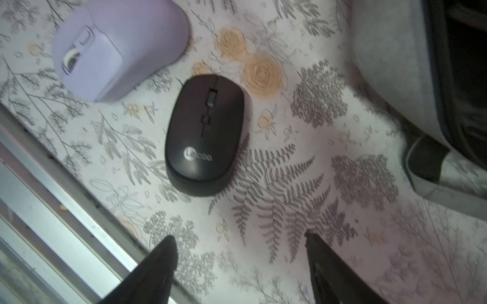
The span of the black mouse from edge to edge is 58 millimetres.
The span of the black mouse along its longest direction is 99 millimetres.
